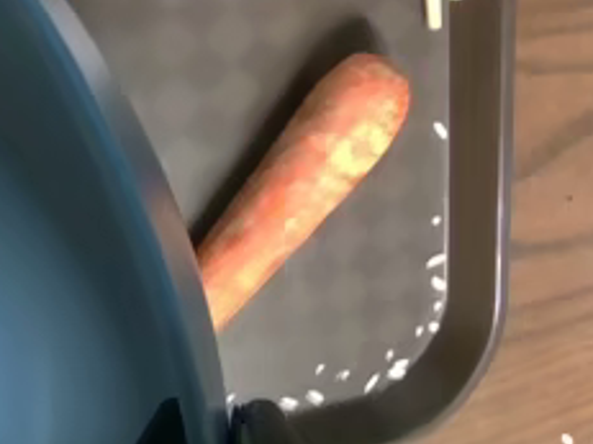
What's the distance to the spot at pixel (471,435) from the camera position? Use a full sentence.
The spot at pixel (471,435) lies at roughly 32.8 centimetres from the camera.

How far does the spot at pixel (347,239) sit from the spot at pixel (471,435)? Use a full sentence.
As the crow flies, the spot at pixel (471,435) to the spot at pixel (347,239) is 10.1 centimetres.

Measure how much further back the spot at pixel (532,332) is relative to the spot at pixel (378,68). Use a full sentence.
The spot at pixel (532,332) is farther from the camera than the spot at pixel (378,68) by 8.8 centimetres.

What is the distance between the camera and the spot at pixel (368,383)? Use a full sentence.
From the viewpoint of this photo, the spot at pixel (368,383) is 29.9 centimetres away.

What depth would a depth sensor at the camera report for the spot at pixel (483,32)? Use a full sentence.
Relative to the camera, the spot at pixel (483,32) sits at a depth of 26.6 centimetres.

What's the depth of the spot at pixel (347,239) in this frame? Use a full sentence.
From the lens, the spot at pixel (347,239) is about 27.8 centimetres away.

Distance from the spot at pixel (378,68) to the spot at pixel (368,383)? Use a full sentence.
The spot at pixel (378,68) lies at a distance from the spot at pixel (368,383) of about 11.6 centimetres.

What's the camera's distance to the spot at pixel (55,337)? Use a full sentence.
Seen from the camera, the spot at pixel (55,337) lies at a depth of 11.4 centimetres.

